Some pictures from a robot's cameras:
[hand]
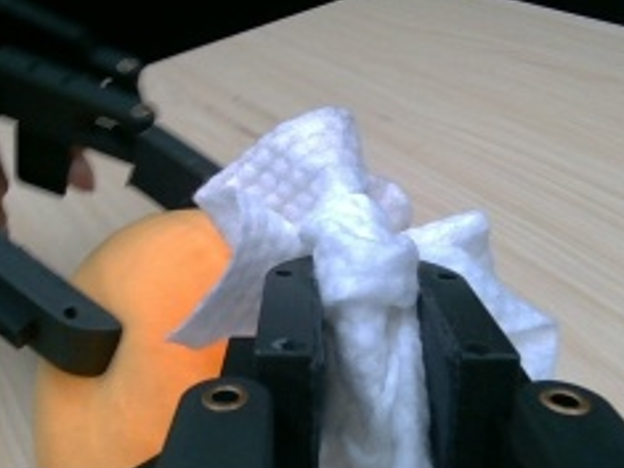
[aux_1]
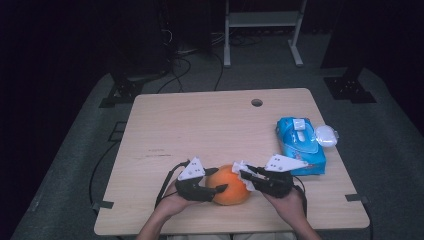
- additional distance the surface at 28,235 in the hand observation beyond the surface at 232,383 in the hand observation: 26.8cm
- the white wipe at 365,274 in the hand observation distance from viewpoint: 8.9cm
